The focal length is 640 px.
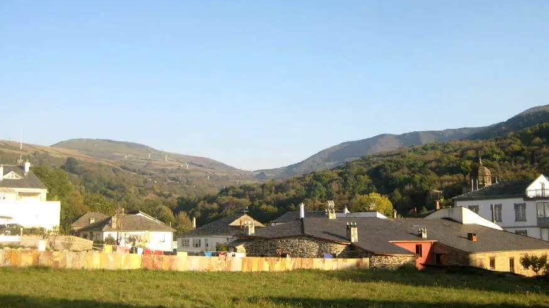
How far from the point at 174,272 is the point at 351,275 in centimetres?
1023

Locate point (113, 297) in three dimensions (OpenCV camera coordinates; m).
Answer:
(-5.92, 5.28, 23.53)

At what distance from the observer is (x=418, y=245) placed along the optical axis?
47610 millimetres

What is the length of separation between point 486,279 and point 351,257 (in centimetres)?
990

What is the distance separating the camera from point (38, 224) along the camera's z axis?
66505 mm

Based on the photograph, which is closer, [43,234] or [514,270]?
[514,270]

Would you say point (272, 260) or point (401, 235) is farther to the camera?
point (401, 235)

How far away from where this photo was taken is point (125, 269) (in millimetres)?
33040

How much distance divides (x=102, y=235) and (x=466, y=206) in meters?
44.0

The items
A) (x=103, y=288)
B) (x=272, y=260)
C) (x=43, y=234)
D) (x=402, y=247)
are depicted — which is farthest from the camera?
(x=43, y=234)

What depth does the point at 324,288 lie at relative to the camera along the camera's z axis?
29.4 meters

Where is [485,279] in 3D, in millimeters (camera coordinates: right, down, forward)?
(12329, 7354, 36818)

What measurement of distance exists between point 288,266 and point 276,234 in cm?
816

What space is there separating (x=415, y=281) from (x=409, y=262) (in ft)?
32.1

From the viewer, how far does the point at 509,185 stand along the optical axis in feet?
219

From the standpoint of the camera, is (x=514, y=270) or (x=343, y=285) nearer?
(x=343, y=285)

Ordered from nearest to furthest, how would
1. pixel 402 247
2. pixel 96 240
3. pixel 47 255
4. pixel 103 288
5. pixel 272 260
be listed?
pixel 103 288 < pixel 47 255 < pixel 272 260 < pixel 402 247 < pixel 96 240

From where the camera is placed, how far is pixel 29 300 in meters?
21.2

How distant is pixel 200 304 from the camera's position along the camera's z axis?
22947 millimetres

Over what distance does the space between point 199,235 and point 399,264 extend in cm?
4002

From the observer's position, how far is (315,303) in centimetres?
2419

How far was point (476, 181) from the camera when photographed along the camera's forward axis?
7761 cm

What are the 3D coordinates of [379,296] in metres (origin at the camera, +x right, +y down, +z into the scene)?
(4.44, 6.04, 26.77)
